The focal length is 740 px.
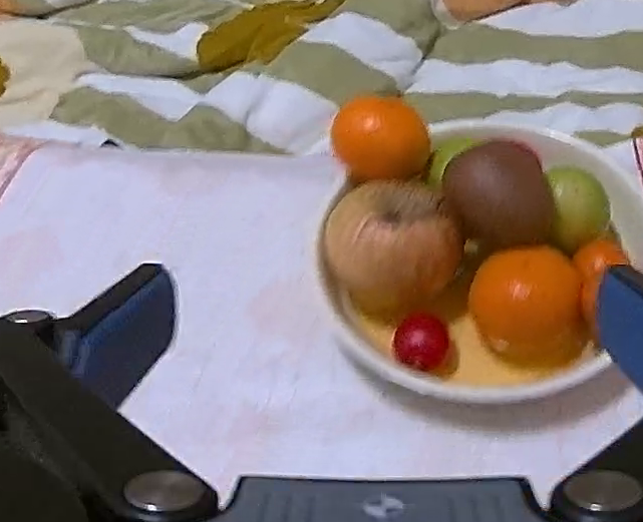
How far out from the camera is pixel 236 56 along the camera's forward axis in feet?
2.919

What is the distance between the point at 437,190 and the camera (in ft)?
1.325

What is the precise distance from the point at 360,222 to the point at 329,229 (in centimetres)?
2.5

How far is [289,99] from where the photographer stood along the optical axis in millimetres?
772

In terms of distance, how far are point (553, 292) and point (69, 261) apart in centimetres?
30.0

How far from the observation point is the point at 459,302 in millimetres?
411

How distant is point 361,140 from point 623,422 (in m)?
0.208

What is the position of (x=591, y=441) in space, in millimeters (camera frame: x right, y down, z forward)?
(131, 95, 352)

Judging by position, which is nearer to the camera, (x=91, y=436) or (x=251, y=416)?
(x=91, y=436)

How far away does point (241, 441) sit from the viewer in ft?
1.248

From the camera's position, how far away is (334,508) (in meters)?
0.061

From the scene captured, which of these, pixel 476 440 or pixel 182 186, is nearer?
pixel 476 440

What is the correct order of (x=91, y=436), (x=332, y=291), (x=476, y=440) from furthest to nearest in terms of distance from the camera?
(x=332, y=291) → (x=476, y=440) → (x=91, y=436)

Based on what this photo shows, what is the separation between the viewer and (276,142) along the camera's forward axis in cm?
76.7

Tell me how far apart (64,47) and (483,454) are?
78.9 cm

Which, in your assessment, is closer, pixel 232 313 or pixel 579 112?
pixel 232 313

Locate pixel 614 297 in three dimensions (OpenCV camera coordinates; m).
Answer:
(0.051, 0.008, 0.125)

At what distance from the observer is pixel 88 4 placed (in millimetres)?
1051

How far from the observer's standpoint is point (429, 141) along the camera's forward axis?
41.7 cm

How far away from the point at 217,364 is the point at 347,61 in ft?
1.613

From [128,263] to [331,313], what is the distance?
0.154 meters

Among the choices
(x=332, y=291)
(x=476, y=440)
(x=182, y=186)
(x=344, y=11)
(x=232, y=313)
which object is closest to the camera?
(x=476, y=440)

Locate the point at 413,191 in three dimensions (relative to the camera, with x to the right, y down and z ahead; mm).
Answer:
(49, -36, 394)
